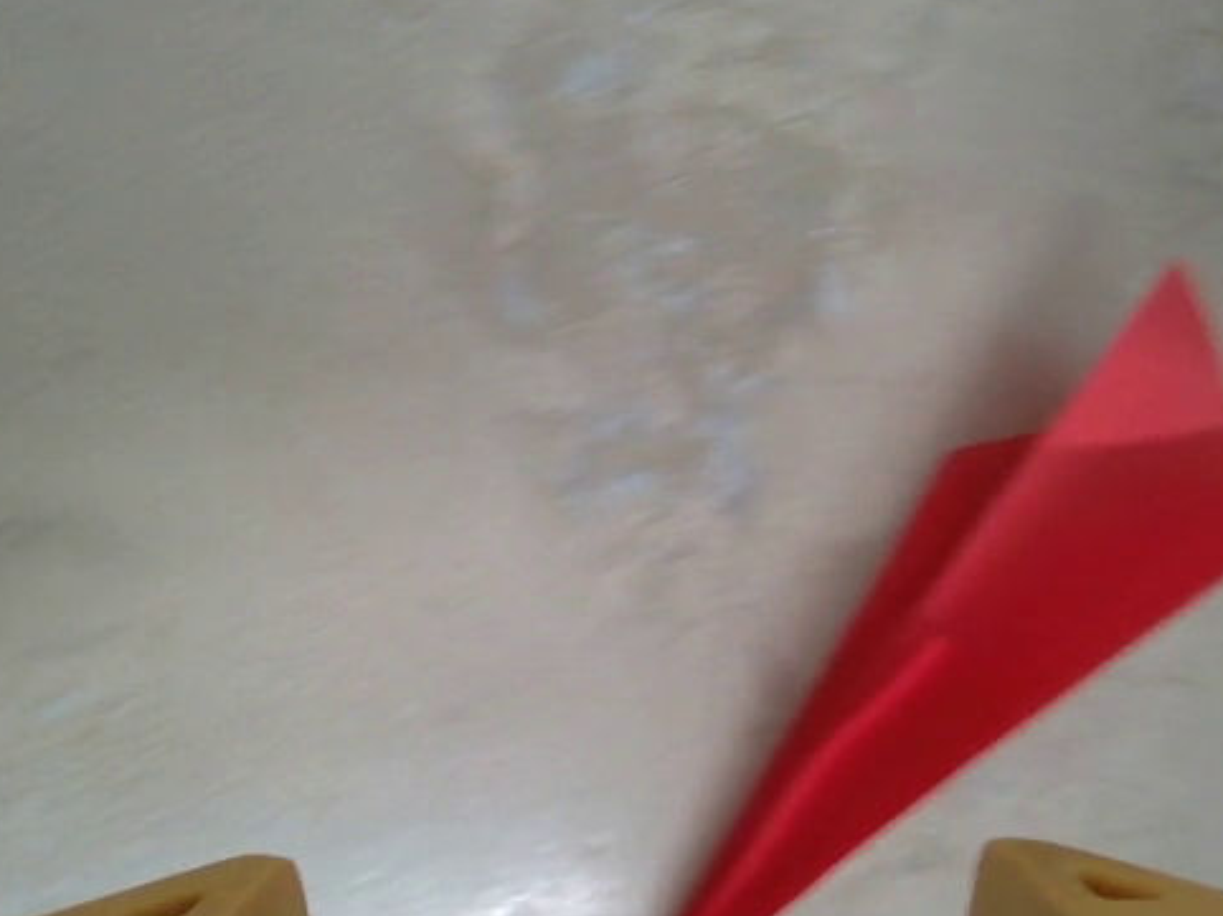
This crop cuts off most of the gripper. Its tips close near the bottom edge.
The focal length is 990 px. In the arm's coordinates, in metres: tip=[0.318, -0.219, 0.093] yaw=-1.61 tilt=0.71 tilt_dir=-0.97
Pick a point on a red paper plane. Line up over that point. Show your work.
Red paper plane: at (1056, 541)
Going straight down, the gripper lands at: (362, 723)
Error right in the image ≈ 0.148 m
Error up in the image ≈ 0.026 m
Image right, in the arm's axes = (cos(yaw), sin(yaw)) = (cos(-1.61), sin(-1.61)) = (-0.039, -0.999)
Image up, in the arm's axes = (-sin(yaw), cos(yaw)) = (0.999, -0.039)
Move = error right × image right + error up × image up = 0.148 × (-0.039, -0.999) + 0.026 × (0.999, -0.039) = (0.020, -0.149) m
New position = tip + move = (0.318, -0.219) + (0.020, -0.149) = (0.338, -0.368) m
Distance to move = √(0.020² + (-0.149)²) = 0.150 m
Lined up before the move (within 0.02 m)? 0.150 ≥ 0.02, so no
